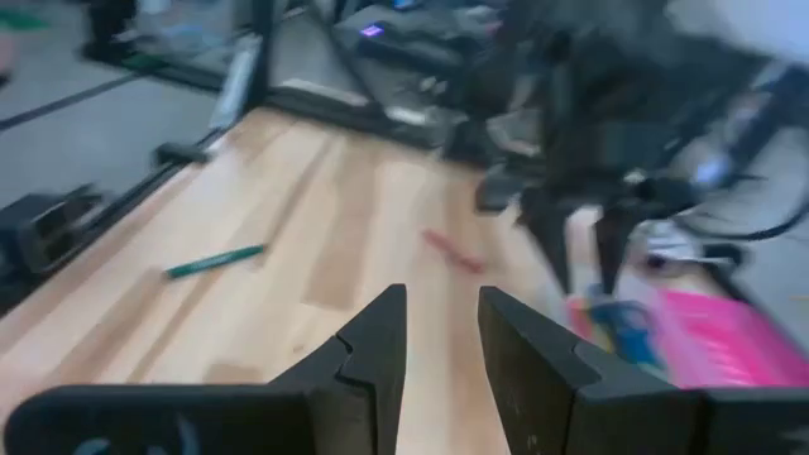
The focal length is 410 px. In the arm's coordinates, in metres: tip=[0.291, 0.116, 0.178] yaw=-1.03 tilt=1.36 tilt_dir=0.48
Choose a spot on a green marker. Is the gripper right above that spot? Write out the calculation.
Green marker: pixel (240, 254)
Going straight down, the gripper lands: below the image
Gap right in the image ~ -0.115 m
Gap up in the image ~ 0.228 m
Image right, in the arm's axes = (cos(yaw), sin(yaw)) = (cos(-1.03), sin(-1.03)) = (0.515, -0.857)
Image up, in the arm's axes = (-sin(yaw), cos(yaw)) = (0.857, 0.515)
Move = gap right * image right + gap up * image up = -0.115 * (0.515, -0.857) + 0.228 * (0.857, 0.515) = (0.136, 0.216) m
New position = tip + move = (0.291, 0.116) + (0.136, 0.216) = (0.427, 0.332) m
Distance to move = sqrt(0.136**2 + 0.216**2) = 0.255 m
Lined up (within 0.02 m)? 0.255 >= 0.02, so no
